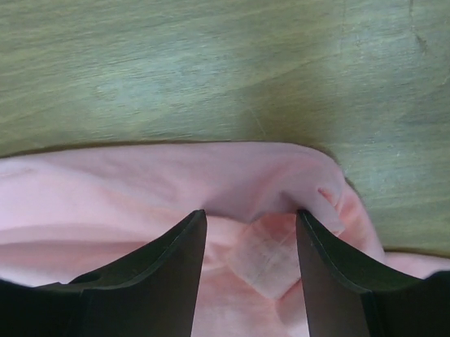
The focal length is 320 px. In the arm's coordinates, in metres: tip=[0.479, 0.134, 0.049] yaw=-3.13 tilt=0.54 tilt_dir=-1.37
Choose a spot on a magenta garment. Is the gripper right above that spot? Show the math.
Magenta garment: at (80, 208)
Going straight down, the gripper lands at: (255, 200)
Error right in the image: about -0.103 m
Error up in the image: about -0.010 m
Image right, in the arm's axes = (cos(yaw), sin(yaw)) = (cos(-3.13), sin(-3.13)) = (-1.000, -0.012)
Image up, in the arm's axes = (-sin(yaw), cos(yaw)) = (0.012, -1.000)
Move = error right * image right + error up * image up = -0.103 * (-1.000, -0.012) + (-0.010) * (0.012, -1.000) = (0.103, 0.011) m
New position = tip + move = (0.479, 0.134) + (0.103, 0.011) = (0.582, 0.145) m
Length of the move = sqrt(0.103^2 + 0.011^2) = 0.104 m
Lined up (within 0.02 m)? 0.104 >= 0.02, so no
